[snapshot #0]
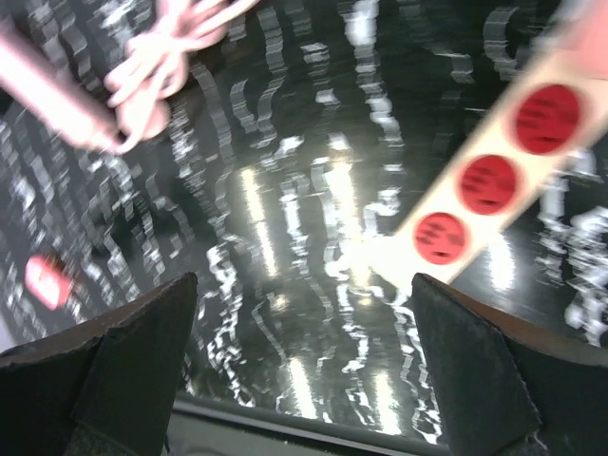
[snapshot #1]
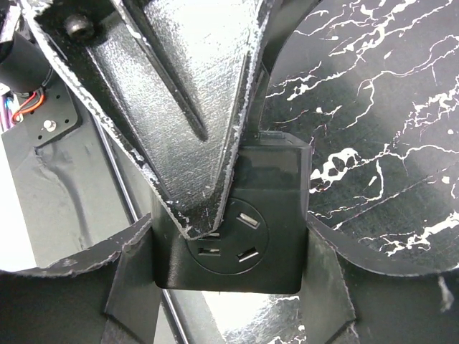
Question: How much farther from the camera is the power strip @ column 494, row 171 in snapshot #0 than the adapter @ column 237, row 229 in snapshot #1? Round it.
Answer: 11 cm

